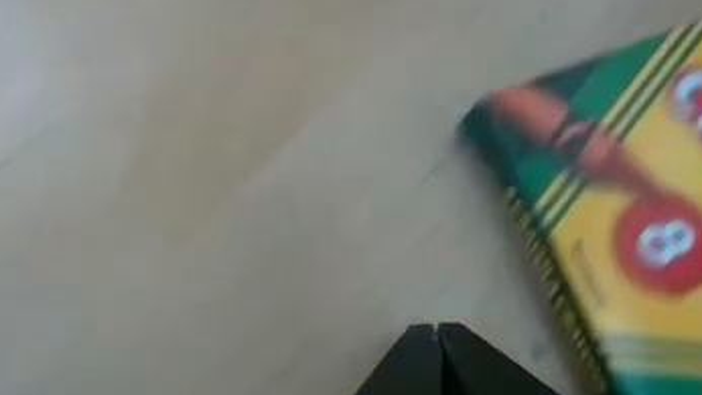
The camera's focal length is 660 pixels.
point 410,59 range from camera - 4 inches
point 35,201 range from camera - 4 inches
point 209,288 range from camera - 4 inches
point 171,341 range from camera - 4 inches
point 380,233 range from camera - 4 inches
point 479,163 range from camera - 4 inches
